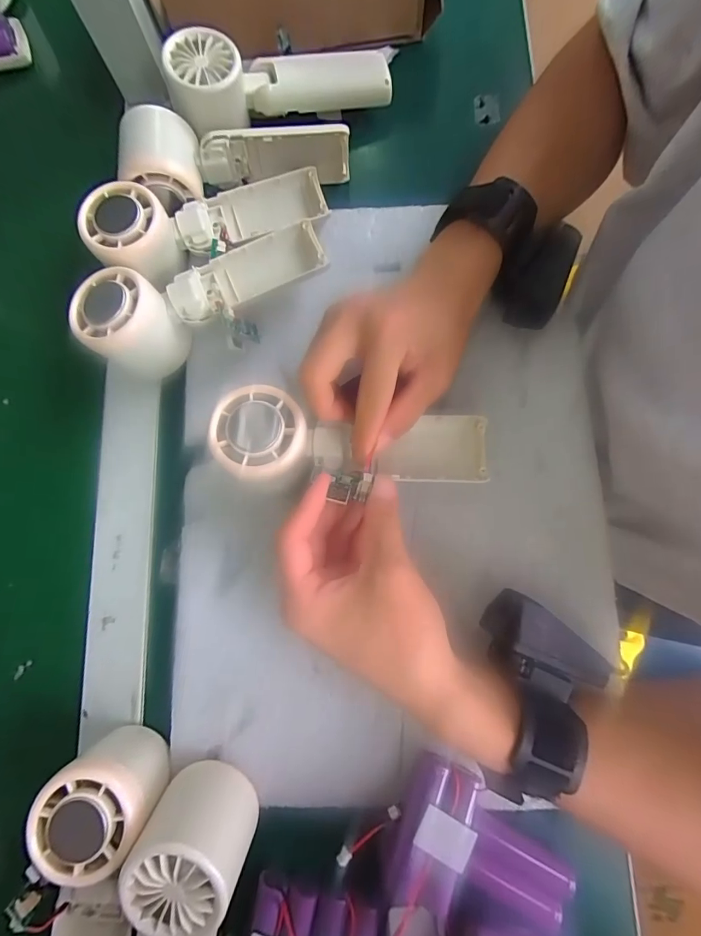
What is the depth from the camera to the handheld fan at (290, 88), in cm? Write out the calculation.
Opposite edges: (166, 88), (383, 53)
Actual span across the line of sight ≈ 16.3 cm
Span in pixels = √((383 − 166)² + (88 − 53)²) = 220 px
Focal length ≈ 430 px
Depth = focal length × actual span ÷ span in pixels = 430 × 16.3 ÷ 220 = 31.9 cm
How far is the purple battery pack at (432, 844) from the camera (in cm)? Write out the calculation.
Opposite edges: (455, 762), (406, 908)
Actual span across the line of sight ≈ 8.6 cm
Span in pixels = √((455 − 406)² + (908 − 762)²) = 154 px
Depth = focal length × actual span ÷ span in pixels = 430 × 8.6 ÷ 154 = 24.0 cm
